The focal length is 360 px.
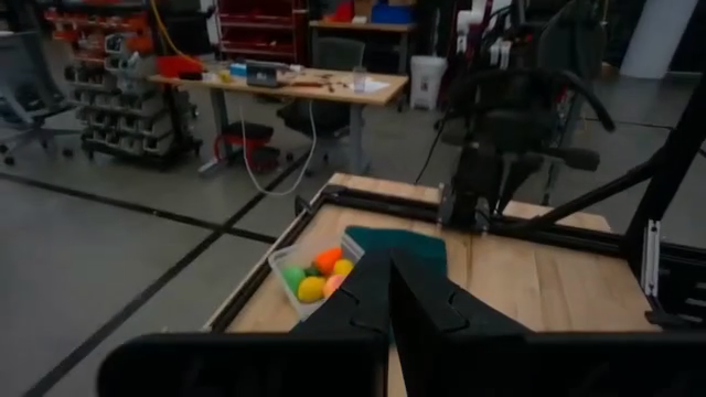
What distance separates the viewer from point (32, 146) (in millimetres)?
3791

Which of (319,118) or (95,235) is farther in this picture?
(319,118)

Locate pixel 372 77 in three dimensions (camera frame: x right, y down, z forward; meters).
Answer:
(0.148, -1.086, 3.112)

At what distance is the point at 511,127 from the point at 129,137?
379.0 centimetres

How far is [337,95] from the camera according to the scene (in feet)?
8.360

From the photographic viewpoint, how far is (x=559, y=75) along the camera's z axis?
0.359 meters

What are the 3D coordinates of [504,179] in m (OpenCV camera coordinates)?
(0.192, -0.030, 0.457)

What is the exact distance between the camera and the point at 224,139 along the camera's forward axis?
3499 mm

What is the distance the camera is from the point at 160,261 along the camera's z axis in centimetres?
222.0

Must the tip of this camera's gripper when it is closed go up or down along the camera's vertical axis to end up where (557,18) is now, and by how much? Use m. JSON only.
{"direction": "up", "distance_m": 0.207}

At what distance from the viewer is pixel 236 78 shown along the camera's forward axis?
2.914 m

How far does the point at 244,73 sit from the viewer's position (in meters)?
3.001

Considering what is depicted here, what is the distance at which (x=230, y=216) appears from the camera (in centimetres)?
268.5

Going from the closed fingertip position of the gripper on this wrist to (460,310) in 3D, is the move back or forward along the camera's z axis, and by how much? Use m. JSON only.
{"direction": "back", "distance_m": 0.044}

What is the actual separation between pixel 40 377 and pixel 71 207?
163.1 centimetres

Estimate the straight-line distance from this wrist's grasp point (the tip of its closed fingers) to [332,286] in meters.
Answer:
0.553

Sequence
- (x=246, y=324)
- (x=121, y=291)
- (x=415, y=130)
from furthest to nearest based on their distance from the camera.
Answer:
(x=415, y=130) > (x=121, y=291) > (x=246, y=324)

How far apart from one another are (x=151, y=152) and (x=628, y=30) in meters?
5.969

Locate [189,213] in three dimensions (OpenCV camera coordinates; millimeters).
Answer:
(-1269, 85, 2719)

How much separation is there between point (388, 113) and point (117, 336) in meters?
4.184

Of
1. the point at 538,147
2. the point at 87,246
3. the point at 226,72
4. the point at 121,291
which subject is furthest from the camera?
the point at 226,72

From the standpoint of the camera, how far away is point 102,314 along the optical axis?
184.8cm

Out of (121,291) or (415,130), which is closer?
(121,291)

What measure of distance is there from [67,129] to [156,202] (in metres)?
1.955

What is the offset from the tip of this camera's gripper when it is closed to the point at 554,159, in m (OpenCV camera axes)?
(0.227, -0.070, 0.313)

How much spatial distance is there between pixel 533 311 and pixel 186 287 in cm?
190.1

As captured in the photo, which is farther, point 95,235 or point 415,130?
point 415,130
